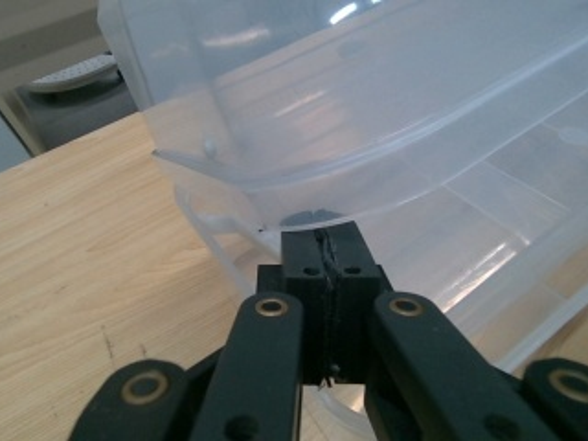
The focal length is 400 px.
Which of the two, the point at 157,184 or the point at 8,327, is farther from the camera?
the point at 157,184

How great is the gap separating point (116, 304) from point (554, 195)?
0.348 meters

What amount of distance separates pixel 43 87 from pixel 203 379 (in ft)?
6.504

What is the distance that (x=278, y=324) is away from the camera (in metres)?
0.068

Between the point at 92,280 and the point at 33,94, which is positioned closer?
the point at 92,280

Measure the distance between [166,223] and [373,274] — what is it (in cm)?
29.6

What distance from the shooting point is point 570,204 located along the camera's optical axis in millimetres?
311

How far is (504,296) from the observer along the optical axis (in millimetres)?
266

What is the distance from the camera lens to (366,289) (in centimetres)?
8.1

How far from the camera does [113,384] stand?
5.5 centimetres

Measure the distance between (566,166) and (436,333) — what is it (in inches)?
13.55

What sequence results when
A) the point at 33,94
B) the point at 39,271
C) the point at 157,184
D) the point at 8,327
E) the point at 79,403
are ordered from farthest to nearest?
the point at 33,94 → the point at 157,184 → the point at 39,271 → the point at 8,327 → the point at 79,403

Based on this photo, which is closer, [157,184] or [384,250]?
[384,250]

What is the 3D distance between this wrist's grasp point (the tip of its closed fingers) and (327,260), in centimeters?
2.3

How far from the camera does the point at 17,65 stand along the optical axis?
1.150m

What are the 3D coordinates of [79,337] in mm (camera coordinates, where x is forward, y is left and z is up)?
(280, 156, -85)

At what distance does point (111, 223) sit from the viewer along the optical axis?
13.94 inches

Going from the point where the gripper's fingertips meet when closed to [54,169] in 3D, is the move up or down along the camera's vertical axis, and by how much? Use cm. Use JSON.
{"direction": "up", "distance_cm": 6.2}

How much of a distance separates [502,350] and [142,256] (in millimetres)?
269

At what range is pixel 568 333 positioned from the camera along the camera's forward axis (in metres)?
0.252

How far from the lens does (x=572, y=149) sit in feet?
1.150

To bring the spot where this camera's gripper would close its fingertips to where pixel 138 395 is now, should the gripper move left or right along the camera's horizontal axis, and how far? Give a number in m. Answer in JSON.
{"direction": "left", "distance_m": 0.025}

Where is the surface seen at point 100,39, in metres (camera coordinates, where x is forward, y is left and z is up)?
(1.251, 0.629, 0.587)

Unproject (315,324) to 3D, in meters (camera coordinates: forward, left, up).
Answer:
(0.082, -0.004, -0.021)

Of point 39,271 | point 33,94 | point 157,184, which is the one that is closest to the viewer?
point 39,271

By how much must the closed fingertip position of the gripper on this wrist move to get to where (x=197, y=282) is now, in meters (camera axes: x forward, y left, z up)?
(0.190, 0.078, -0.040)

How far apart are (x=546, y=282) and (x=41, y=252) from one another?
15.63 inches
